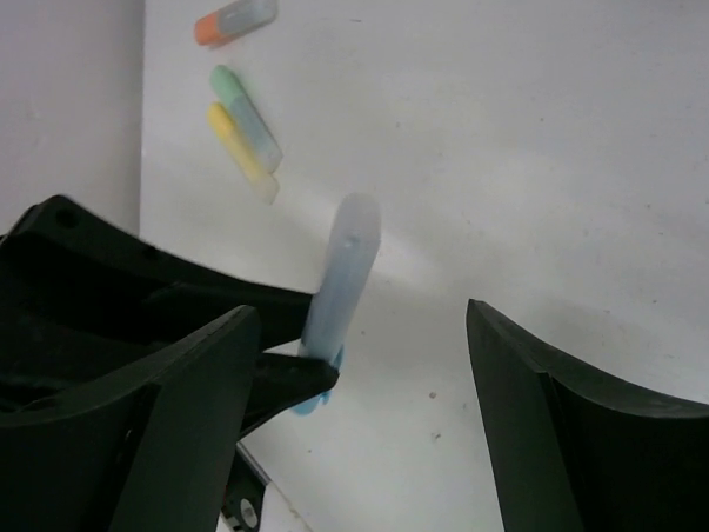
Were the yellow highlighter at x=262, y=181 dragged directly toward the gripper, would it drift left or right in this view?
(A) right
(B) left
(A)
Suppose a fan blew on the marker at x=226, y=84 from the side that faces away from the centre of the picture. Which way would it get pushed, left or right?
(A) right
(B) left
(A)
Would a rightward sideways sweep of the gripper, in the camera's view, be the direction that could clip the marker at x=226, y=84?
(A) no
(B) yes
(A)
